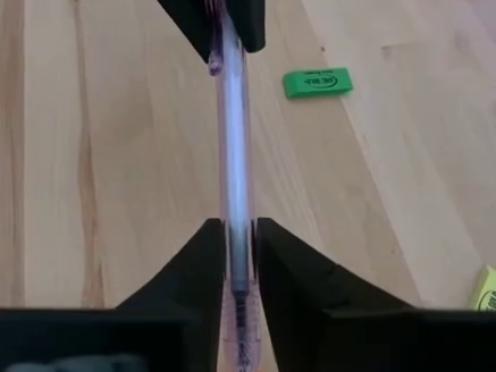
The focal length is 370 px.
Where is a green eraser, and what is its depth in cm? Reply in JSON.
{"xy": [307, 83], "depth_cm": 27.1}
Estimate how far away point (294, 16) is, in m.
0.30
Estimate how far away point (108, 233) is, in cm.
23.4
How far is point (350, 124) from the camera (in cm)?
26.5
